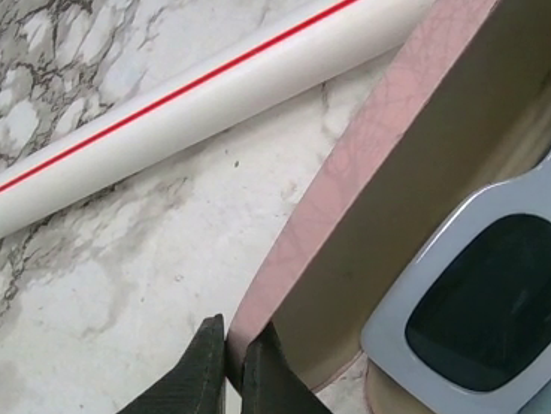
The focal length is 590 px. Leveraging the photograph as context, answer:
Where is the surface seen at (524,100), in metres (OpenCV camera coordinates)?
(0.060, -0.025, 0.144)

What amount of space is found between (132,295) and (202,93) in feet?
0.299

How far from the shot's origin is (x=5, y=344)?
0.892 feet

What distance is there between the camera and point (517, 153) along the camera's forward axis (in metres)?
0.149

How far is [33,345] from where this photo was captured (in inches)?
10.36

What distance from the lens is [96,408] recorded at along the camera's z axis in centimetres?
24.3

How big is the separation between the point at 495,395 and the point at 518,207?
5.0cm

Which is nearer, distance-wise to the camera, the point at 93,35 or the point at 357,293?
the point at 357,293

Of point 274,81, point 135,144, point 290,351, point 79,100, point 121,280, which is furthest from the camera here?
point 79,100

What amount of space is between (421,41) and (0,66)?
244 millimetres

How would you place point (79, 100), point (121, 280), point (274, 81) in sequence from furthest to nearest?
1. point (79, 100)
2. point (121, 280)
3. point (274, 81)

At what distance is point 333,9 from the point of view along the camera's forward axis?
183 millimetres

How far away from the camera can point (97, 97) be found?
261 mm

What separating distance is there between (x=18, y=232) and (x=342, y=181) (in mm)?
207

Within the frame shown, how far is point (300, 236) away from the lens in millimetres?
122

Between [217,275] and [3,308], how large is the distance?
0.398 feet

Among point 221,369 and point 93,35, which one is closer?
point 221,369

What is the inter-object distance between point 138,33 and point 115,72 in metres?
0.019

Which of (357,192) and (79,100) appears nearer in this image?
(357,192)

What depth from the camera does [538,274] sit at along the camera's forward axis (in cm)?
14.6

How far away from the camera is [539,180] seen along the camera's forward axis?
0.472ft

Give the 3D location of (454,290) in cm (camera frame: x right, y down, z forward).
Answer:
(4.7, 2.2, 15.4)

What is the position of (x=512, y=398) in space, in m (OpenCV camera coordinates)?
(0.062, 0.050, 0.150)
